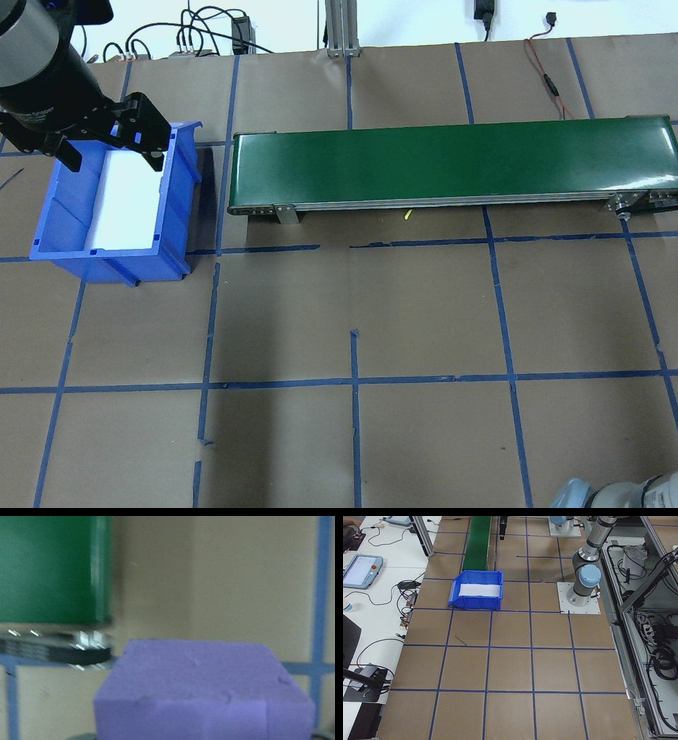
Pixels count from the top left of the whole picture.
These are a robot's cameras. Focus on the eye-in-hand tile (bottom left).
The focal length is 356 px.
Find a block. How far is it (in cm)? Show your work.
Pixel: (203, 701)
Endpoints: (94, 703), (312, 703)
Span in pixels = 312 − 94 = 218 px
Actual span ≈ 6.5 cm
Depth = focal length × actual span ÷ span in pixels = 356 × 6.5 ÷ 218 = 10.6 cm
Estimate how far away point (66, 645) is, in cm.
21.0
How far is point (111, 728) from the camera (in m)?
0.11
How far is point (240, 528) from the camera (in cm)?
26.2
